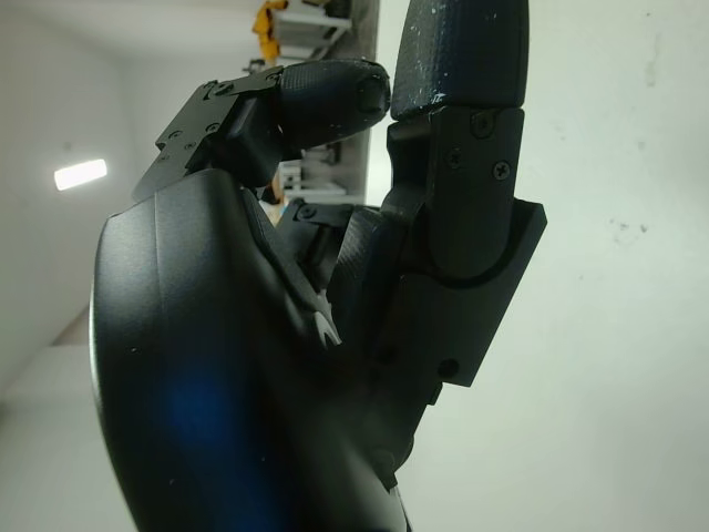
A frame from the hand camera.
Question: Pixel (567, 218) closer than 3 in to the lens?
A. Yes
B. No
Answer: B. No

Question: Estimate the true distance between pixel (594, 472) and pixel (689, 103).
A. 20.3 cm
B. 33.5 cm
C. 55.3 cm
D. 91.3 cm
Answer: A. 20.3 cm

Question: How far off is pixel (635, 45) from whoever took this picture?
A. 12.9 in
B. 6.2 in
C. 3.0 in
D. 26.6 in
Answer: B. 6.2 in

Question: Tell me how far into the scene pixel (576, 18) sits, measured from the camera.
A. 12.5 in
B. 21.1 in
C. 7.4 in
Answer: C. 7.4 in

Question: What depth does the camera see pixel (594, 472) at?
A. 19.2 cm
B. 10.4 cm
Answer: A. 19.2 cm

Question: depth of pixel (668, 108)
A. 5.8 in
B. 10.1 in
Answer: A. 5.8 in

